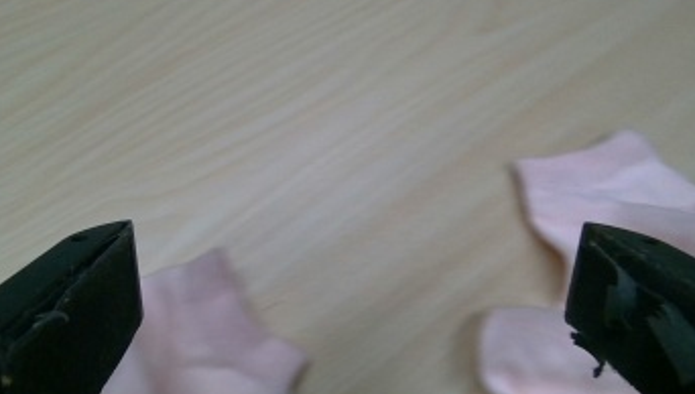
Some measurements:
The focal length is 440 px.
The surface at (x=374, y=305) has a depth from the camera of 18.7 centimetres.
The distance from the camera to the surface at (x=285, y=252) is 19.5 centimetres.
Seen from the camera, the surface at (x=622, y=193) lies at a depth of 22.0 centimetres.
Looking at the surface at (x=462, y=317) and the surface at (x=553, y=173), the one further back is the surface at (x=553, y=173).
